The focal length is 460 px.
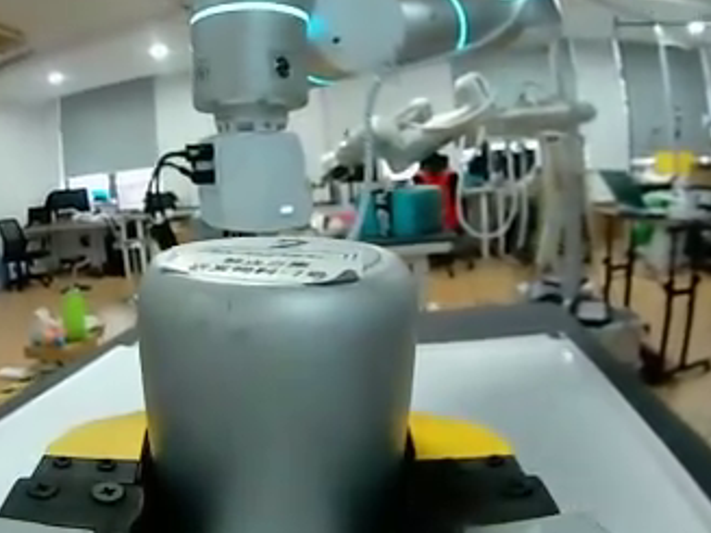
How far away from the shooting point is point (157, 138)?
4908 mm

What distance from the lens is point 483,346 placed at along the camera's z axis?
1.779ft

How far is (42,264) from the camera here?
4.66 meters

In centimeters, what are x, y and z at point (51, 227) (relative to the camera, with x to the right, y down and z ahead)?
(-354.6, -39.3, 454.3)

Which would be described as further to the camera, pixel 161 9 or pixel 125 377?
pixel 161 9

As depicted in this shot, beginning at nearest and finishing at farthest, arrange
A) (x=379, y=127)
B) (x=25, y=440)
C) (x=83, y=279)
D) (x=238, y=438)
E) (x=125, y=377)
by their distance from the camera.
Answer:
1. (x=238, y=438)
2. (x=25, y=440)
3. (x=125, y=377)
4. (x=379, y=127)
5. (x=83, y=279)

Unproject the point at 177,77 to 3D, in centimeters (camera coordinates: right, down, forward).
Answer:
(-206.6, -222.2, 479.7)

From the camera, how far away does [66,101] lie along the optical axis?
15.314 ft

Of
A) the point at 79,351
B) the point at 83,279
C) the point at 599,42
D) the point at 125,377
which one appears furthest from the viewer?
the point at 83,279

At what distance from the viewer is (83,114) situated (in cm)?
472.7

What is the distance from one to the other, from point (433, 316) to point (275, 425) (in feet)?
2.02

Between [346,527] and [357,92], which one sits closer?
[346,527]

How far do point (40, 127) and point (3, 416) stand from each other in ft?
19.48

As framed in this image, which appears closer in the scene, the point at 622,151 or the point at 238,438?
the point at 238,438

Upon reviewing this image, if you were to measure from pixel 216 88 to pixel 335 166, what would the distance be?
1.39m

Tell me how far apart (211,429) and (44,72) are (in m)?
5.53

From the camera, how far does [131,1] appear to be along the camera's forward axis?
294.5 centimetres

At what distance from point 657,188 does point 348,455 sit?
189.42 inches

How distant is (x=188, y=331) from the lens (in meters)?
0.07

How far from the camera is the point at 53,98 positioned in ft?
15.67

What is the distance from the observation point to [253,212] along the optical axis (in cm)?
34.3

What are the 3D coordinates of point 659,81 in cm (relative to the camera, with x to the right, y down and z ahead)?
(322.3, -174.7, 370.5)

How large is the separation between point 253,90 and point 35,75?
5343 millimetres
